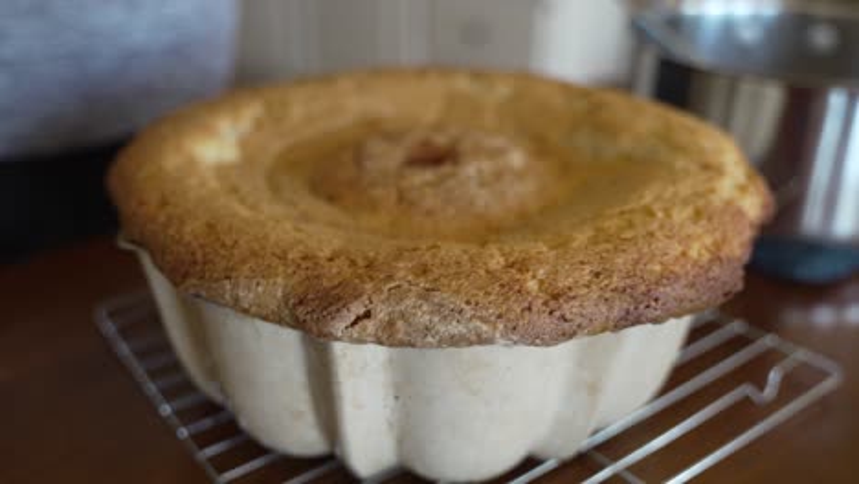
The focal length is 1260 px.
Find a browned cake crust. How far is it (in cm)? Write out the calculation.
Location: (445, 208)
Edge pixels: (114, 197), (764, 219)
Span in the image = sqrt((764 - 114)^2 + (219 - 197)^2) = 650 px
Real span: about 25.5 cm
Distance from the camera = focal length * real span / span in the image = 1260 * 25.5 / 650 = 49.4 cm
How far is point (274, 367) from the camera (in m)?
0.458
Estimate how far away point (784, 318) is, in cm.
58.3
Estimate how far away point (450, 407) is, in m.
0.444
